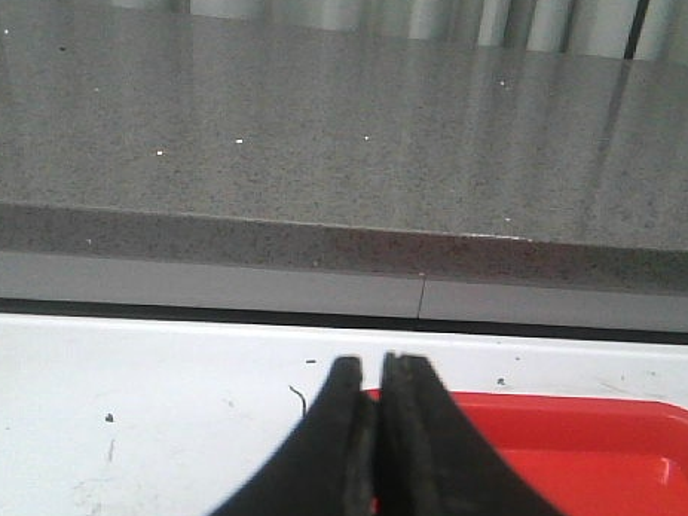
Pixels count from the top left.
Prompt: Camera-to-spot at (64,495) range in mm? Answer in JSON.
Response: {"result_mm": 438}

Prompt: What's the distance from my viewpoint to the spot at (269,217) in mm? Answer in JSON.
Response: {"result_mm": 557}

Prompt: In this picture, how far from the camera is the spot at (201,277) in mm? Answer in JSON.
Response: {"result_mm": 582}

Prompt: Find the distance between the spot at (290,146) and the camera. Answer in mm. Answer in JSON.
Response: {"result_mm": 686}

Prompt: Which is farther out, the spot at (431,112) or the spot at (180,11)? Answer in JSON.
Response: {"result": "spot at (180,11)"}

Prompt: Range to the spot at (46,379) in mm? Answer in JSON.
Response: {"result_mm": 524}

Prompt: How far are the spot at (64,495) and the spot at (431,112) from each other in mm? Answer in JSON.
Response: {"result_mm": 554}

